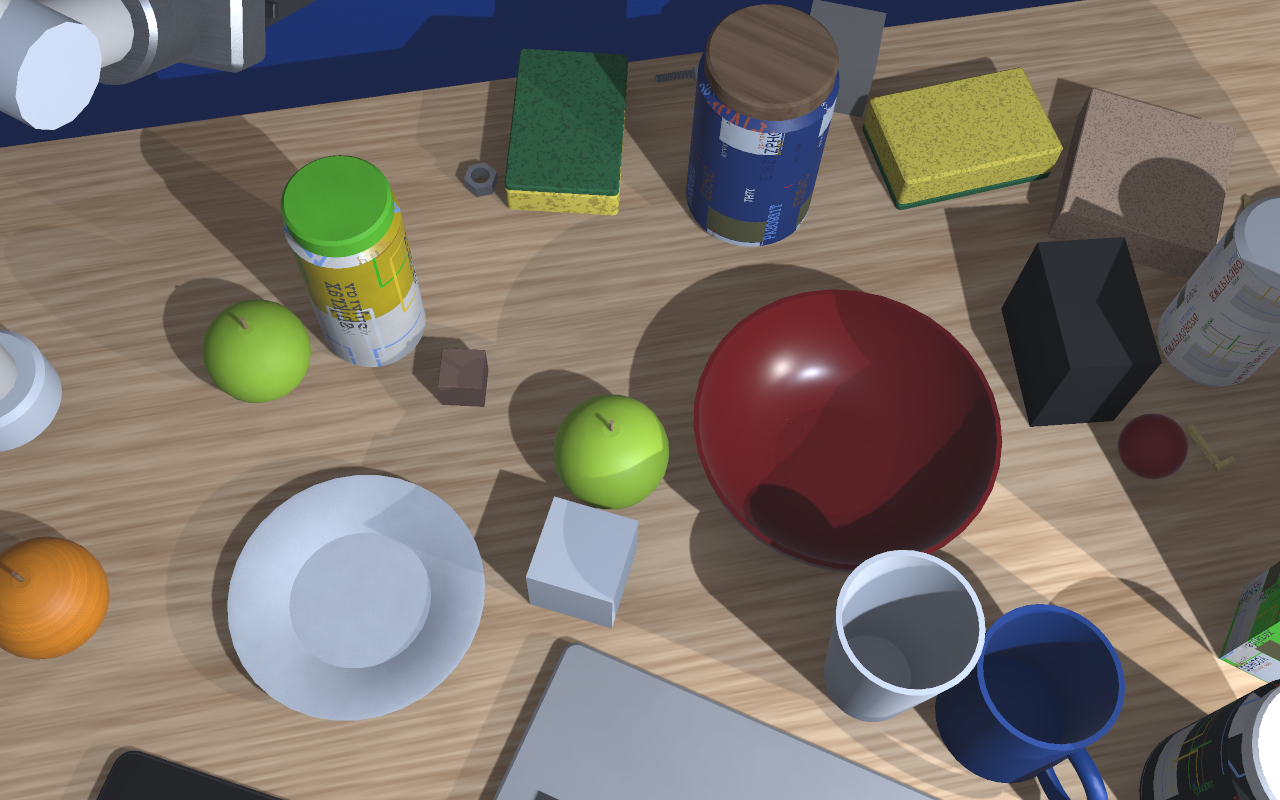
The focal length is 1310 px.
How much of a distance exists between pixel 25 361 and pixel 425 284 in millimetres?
242

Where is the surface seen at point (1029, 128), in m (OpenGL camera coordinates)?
(0.261, 0.182, -0.877)

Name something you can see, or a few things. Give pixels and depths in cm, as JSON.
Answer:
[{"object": "nut", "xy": [477, 173], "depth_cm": 88.4}, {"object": "can", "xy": [1229, 303], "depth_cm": 76.0}]

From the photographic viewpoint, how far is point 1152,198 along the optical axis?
855mm

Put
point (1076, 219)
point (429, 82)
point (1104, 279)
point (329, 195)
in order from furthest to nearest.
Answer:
point (429, 82) → point (1076, 219) → point (1104, 279) → point (329, 195)

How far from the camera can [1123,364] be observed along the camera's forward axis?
74.8cm

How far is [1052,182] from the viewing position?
0.899 m

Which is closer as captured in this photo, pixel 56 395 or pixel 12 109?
pixel 12 109

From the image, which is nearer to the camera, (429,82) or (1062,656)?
(1062,656)

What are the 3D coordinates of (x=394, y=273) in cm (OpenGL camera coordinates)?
(-13.9, 7.2, -74.2)

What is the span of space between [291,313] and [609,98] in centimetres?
26.0

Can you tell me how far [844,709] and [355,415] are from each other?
1.117 feet

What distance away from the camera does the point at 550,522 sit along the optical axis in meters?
0.728

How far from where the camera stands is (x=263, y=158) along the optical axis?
889mm

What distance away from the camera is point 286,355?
77.2 centimetres

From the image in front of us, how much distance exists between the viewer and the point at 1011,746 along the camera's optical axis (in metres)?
0.656

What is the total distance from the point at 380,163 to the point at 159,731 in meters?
0.392

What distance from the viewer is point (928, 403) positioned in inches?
31.48
